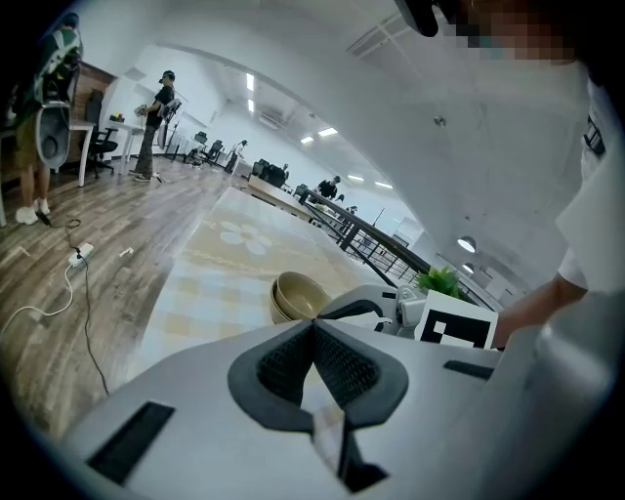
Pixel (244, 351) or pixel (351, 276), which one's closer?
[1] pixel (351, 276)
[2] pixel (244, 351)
2
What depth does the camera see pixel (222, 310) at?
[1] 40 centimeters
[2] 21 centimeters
2
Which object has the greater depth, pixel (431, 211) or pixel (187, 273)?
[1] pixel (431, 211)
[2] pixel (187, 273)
1
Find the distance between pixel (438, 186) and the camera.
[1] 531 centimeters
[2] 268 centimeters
2
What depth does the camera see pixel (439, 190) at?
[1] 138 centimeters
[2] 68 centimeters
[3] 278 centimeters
3
